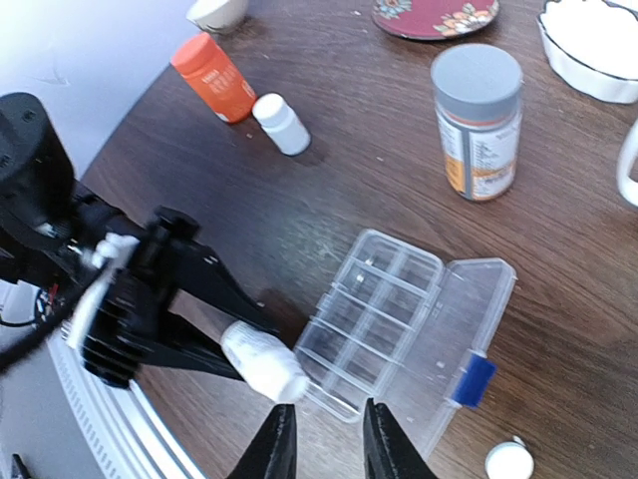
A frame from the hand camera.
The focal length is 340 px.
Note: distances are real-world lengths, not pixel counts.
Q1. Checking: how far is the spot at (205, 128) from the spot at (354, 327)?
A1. 320mm.

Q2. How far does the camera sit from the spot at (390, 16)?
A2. 357mm.

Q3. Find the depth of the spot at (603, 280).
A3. 182mm.

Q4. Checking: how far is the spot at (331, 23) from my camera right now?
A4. 409mm.

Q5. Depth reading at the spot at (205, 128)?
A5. 408mm.

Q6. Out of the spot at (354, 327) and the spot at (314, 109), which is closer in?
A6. The spot at (354, 327).

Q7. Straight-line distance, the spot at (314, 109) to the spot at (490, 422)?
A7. 328mm.

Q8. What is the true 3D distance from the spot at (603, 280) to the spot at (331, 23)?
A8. 442mm.

